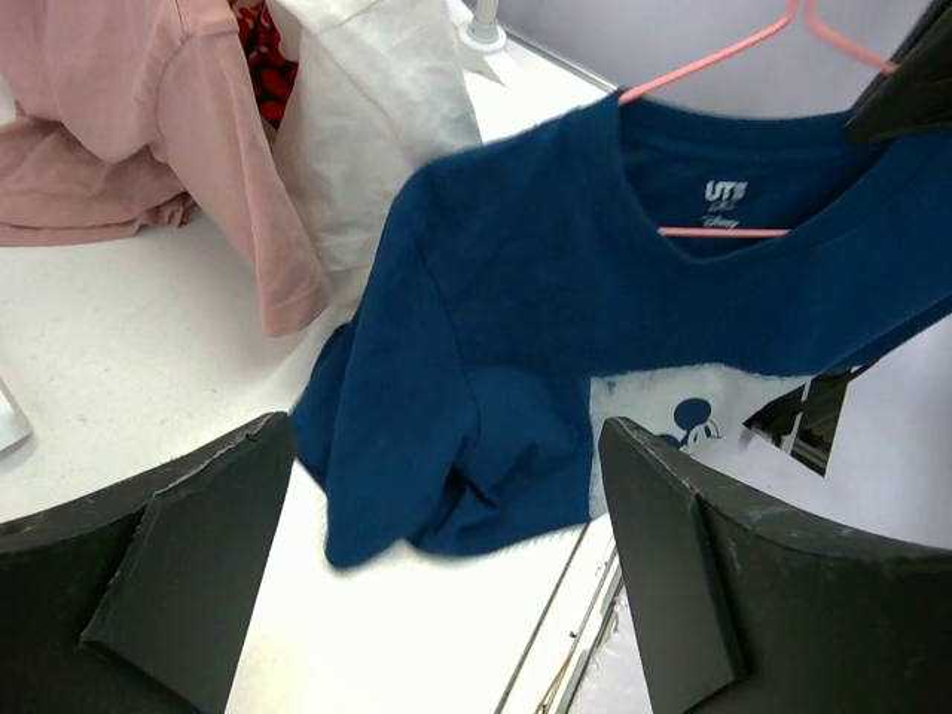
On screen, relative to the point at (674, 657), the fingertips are higher.
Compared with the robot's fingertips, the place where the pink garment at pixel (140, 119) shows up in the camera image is higher.
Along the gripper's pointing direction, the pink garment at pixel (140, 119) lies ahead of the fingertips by 26.1 cm.
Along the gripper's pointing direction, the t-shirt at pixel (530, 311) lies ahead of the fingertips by 18.0 cm.
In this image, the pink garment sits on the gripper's left.
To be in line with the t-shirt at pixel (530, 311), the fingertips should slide 4.6 cm right.
